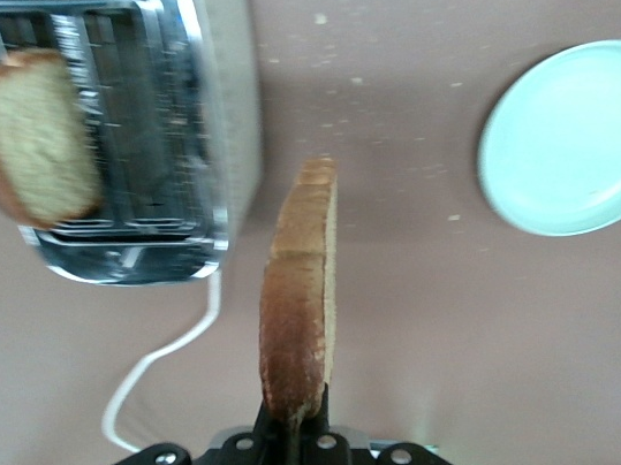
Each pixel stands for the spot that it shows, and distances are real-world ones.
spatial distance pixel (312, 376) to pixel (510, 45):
413 mm
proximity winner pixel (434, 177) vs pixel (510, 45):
Pixel (510, 45)
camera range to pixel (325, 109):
455 mm
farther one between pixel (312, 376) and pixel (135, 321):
Pixel (135, 321)
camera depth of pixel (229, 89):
320 mm
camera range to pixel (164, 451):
110 mm
